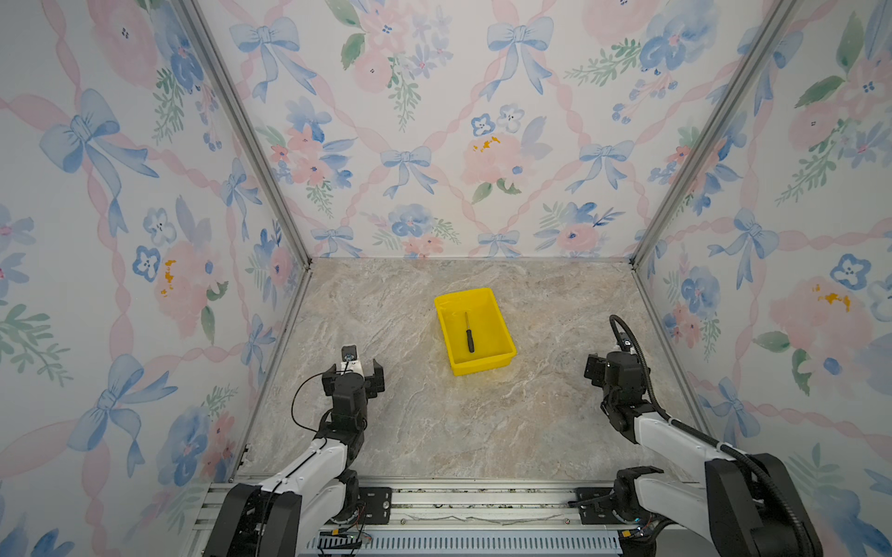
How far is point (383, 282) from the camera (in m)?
1.167
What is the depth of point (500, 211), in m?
1.112
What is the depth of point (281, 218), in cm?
107.9
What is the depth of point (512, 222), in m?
1.145
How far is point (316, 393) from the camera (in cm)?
91.8
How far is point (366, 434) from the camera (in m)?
0.858
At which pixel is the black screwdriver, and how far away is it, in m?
(469, 332), 1.026 m
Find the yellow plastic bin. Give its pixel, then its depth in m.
(495, 347), 0.988 m
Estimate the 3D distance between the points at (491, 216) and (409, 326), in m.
0.439
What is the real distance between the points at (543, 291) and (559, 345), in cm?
20.6
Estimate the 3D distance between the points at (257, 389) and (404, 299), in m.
0.490
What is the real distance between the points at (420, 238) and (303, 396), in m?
0.614
